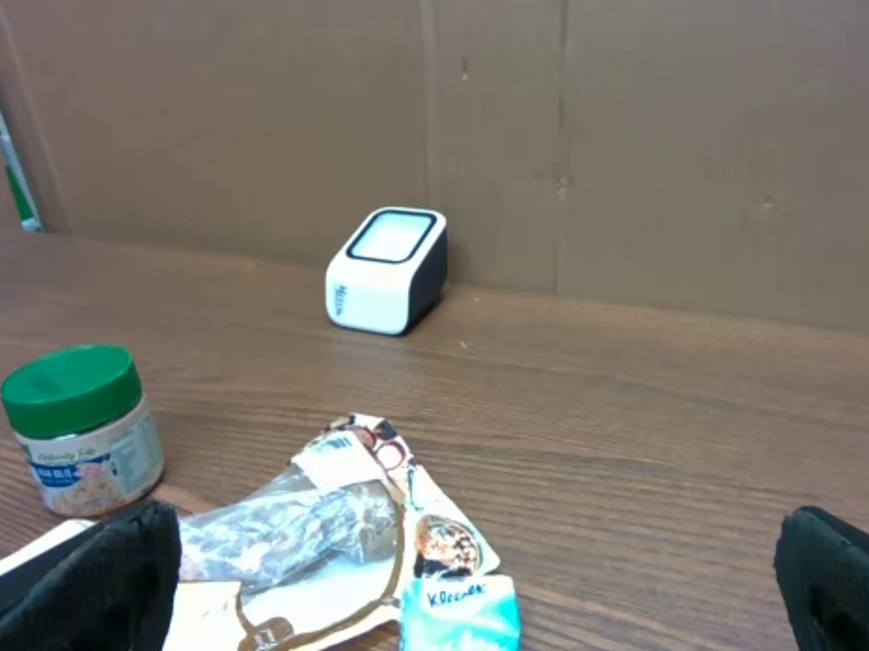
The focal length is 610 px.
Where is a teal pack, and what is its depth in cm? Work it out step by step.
Pixel: (457, 610)
Opposite edges: (401, 613), (517, 613)
Size in pixels = 517 - 401 = 116 px
Real size: about 5.1 cm
Depth = focal length * real size / size in pixels = 610 * 5.1 / 116 = 26.8 cm
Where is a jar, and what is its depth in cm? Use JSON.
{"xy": [73, 400], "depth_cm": 32.6}
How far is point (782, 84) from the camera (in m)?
0.509
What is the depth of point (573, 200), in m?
0.613
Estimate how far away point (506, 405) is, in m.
0.465
